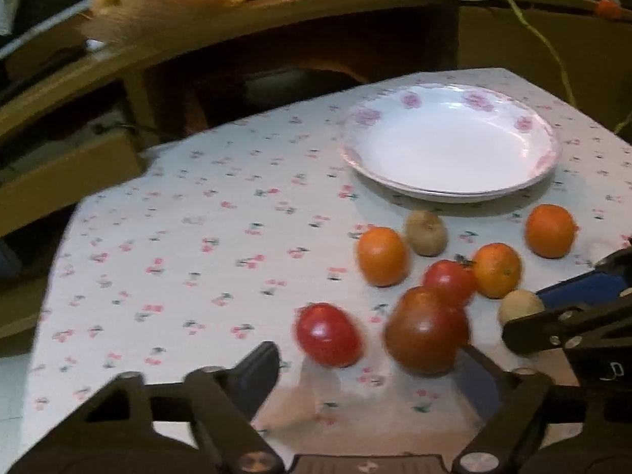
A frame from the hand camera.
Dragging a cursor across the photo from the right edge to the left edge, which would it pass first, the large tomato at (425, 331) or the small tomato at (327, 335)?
the large tomato
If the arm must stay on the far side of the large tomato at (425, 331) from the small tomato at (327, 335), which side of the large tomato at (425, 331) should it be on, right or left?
right
